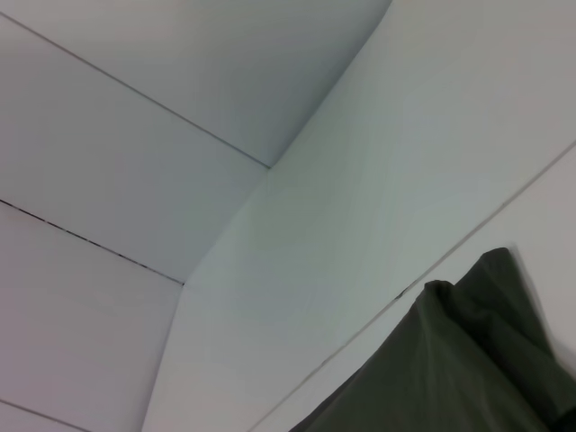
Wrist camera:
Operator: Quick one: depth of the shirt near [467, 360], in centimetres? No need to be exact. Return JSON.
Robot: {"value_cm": 33}
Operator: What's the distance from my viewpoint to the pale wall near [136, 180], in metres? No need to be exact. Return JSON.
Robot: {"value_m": 1.05}
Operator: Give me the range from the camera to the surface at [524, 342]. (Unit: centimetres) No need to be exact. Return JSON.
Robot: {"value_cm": 31}
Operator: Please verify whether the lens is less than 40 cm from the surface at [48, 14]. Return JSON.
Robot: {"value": false}
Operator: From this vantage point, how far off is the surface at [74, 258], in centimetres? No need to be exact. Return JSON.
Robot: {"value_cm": 111}
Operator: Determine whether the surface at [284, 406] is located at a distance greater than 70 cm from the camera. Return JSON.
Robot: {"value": false}
